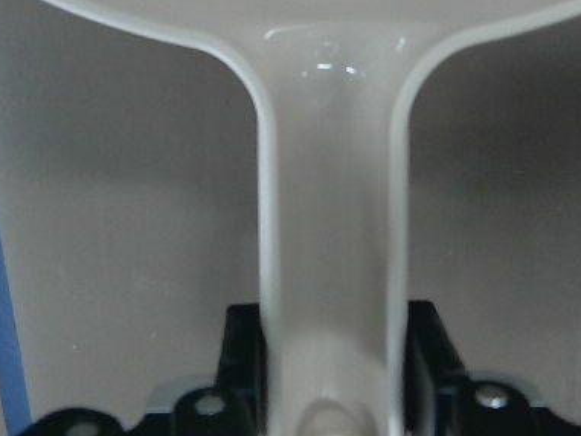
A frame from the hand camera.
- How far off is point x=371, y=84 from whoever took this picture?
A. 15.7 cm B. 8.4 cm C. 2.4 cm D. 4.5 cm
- A. 15.7 cm
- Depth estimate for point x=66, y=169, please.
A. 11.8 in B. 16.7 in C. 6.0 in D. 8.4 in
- D. 8.4 in
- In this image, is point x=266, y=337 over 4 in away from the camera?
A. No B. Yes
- B. Yes
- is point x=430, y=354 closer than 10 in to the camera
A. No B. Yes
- B. Yes
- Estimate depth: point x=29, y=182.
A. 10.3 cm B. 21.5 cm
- B. 21.5 cm
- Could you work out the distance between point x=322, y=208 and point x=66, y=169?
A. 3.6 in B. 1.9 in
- A. 3.6 in
